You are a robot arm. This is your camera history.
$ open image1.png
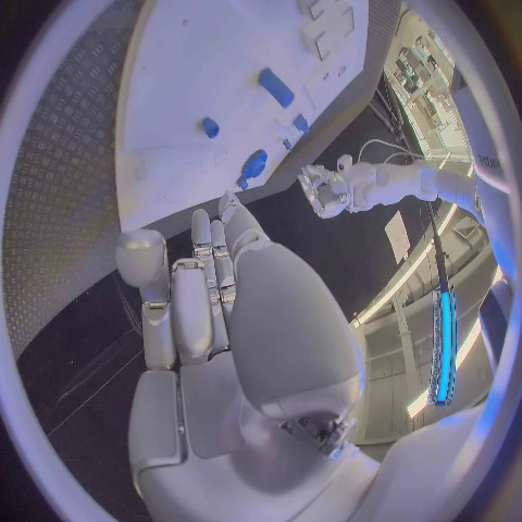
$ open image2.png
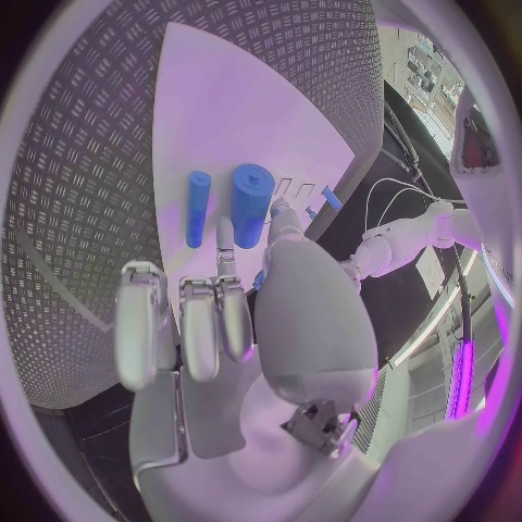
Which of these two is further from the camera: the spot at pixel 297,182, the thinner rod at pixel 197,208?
The spot at pixel 297,182
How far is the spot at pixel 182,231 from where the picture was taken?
11.5 cm
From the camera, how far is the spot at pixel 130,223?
8.0 cm
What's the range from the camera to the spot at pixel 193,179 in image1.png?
19.2 cm
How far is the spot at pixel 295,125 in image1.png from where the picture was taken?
23.1 cm
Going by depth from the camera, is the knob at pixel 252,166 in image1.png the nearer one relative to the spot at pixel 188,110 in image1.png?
No
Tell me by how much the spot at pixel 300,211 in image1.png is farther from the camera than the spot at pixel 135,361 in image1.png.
50.4 cm
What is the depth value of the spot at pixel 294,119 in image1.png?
22.9 cm
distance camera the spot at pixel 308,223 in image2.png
35.6 cm
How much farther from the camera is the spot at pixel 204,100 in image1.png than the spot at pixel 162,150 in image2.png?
3.9 cm
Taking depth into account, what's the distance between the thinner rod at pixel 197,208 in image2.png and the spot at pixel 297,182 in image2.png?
11.9 cm
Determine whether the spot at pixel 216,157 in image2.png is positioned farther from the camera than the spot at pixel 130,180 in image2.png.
Yes
